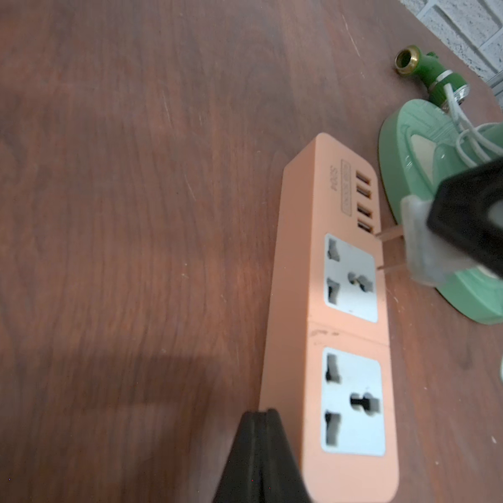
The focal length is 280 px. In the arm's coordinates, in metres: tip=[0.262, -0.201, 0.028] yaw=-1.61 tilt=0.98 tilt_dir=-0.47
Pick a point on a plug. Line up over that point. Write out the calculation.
Plug: at (423, 248)
Where the gripper would land: (236, 411)
Gap right in the image ≈ 0.033 m
Gap up in the image ≈ 0.048 m
Image right, in the arm's axes = (cos(yaw), sin(yaw)) = (cos(-1.61), sin(-1.61)) = (-0.039, -0.999)
Image up, in the arm's axes = (-sin(yaw), cos(yaw)) = (0.999, -0.039)
Move = gap right · image right + gap up · image up = 0.033 · (-0.039, -0.999) + 0.048 · (0.999, -0.039) = (0.047, -0.035) m
Goal = tip + move = (0.262, -0.201) + (0.047, -0.035) = (0.309, -0.236) m
Length of the move = √(0.047² + (-0.035)²) = 0.059 m
Already lined up (within 0.02 m)? 0.059 ≥ 0.02, so no
